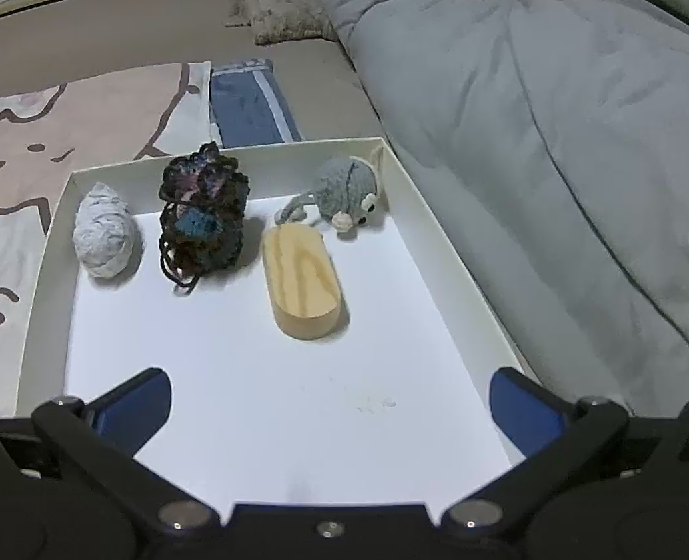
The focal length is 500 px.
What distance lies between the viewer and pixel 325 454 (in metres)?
0.27

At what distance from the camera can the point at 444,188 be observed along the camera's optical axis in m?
0.42

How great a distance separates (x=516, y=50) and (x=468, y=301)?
0.25 metres

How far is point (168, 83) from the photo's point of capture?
21.00 inches

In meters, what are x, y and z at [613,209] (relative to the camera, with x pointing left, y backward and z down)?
(-0.174, -0.285, -0.044)

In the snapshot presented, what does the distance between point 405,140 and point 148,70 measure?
13.68 inches

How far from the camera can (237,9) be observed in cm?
75.8

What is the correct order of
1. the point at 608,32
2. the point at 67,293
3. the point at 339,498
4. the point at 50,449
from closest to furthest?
the point at 50,449, the point at 339,498, the point at 67,293, the point at 608,32

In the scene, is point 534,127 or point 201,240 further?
point 534,127

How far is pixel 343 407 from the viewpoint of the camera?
288 mm

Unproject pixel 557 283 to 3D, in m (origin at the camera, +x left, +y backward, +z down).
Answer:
(-0.148, -0.324, 0.004)

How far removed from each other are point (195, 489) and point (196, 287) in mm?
148

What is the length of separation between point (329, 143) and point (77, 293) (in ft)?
0.77

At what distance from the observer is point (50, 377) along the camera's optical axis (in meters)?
0.27

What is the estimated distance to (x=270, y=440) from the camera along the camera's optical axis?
27.1 cm

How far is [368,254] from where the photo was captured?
37.9 centimetres

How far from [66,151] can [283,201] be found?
26.4 centimetres

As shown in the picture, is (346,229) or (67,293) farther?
(346,229)

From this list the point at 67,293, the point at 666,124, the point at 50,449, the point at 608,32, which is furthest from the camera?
the point at 608,32

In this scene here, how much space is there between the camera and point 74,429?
0.07 m

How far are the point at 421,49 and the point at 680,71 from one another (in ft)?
0.84

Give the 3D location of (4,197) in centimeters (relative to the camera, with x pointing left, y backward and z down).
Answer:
(34.4, -41.2, -7.9)

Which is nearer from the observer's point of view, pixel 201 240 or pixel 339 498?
pixel 339 498
